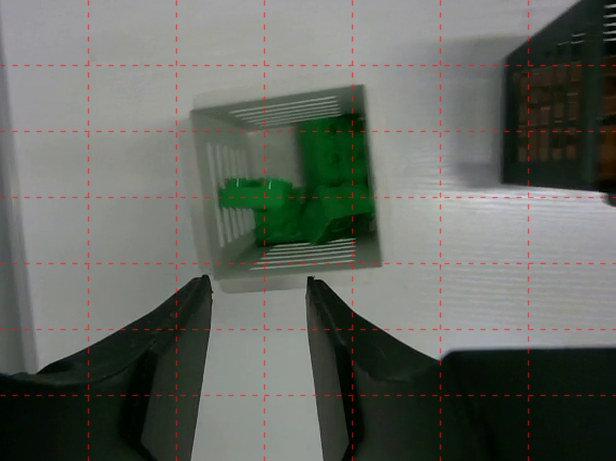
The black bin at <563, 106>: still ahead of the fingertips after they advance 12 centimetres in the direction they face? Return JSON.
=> {"value": false}
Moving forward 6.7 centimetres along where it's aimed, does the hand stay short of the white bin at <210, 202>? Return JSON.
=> {"value": false}
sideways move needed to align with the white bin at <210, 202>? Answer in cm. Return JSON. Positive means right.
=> {"right_cm": -2.3}
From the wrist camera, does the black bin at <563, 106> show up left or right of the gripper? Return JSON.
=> {"value": "right"}
